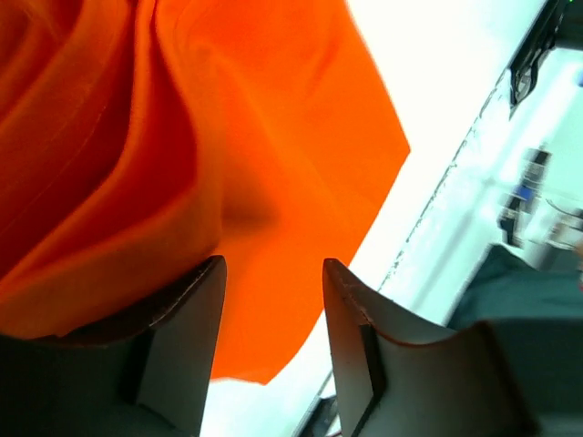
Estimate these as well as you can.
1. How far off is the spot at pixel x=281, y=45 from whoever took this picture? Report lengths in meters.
About 0.128 m.
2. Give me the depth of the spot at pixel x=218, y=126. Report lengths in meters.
About 0.117 m.
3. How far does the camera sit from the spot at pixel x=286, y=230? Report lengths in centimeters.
About 16.7 cm.
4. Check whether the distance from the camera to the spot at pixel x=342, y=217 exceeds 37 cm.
Nope.
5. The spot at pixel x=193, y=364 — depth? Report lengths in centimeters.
About 10.3 cm.
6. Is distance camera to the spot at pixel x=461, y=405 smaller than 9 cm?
Yep.
